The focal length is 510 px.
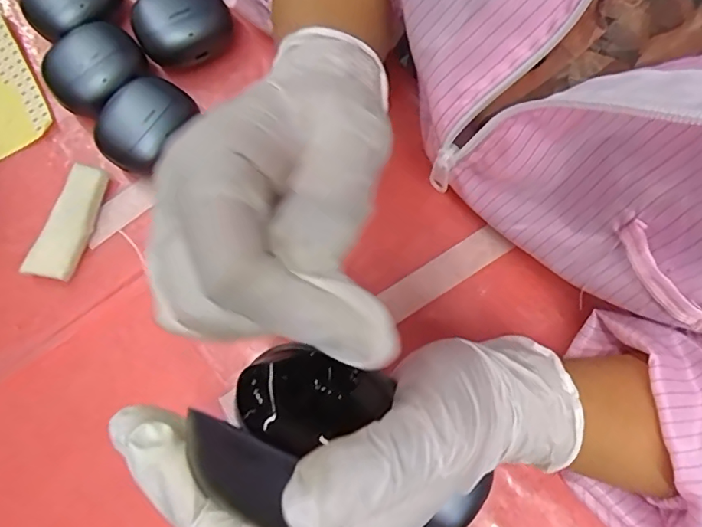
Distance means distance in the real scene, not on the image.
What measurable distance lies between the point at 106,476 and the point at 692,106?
302 millimetres

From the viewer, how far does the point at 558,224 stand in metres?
0.224

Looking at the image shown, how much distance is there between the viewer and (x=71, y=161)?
0.322 m

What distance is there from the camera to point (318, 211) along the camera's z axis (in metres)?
0.138

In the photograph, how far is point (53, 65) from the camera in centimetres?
31.1

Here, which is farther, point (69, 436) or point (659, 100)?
point (69, 436)

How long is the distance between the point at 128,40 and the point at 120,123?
6.0 centimetres

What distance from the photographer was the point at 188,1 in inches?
12.23

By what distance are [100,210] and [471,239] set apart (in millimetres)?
219

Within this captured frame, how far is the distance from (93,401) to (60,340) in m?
0.040

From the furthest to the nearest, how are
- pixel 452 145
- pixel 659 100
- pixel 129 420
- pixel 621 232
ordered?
pixel 452 145, pixel 621 232, pixel 129 420, pixel 659 100

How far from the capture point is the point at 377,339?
0.145 metres

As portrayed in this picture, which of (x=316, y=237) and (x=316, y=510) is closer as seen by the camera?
(x=316, y=510)

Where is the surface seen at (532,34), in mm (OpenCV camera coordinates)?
(72, -91, 199)

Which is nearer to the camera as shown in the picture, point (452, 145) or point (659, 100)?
point (659, 100)

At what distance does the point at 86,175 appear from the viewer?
306mm

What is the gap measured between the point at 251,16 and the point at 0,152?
0.175m

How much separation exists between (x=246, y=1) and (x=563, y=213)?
223 mm

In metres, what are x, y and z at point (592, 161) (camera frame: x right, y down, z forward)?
(0.098, -0.042, 0.203)

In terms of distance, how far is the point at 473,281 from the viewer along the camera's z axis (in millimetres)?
286

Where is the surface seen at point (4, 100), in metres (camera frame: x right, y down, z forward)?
(-0.220, -0.104, 0.335)

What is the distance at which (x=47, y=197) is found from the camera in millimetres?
320

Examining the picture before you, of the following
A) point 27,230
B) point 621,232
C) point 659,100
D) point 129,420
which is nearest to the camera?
point 659,100
